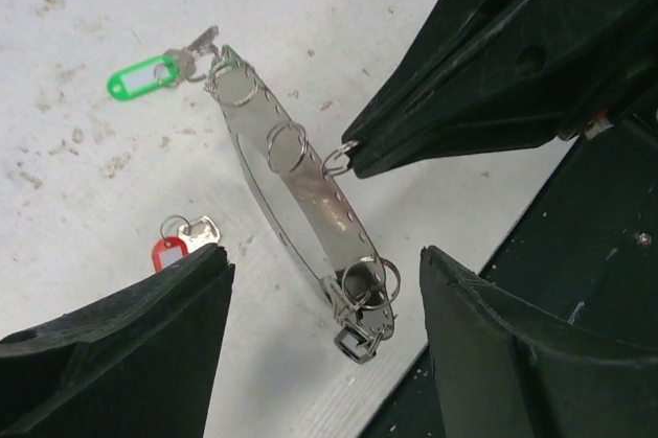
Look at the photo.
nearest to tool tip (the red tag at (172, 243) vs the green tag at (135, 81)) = The red tag
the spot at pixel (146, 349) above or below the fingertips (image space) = Below
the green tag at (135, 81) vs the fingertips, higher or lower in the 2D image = Higher
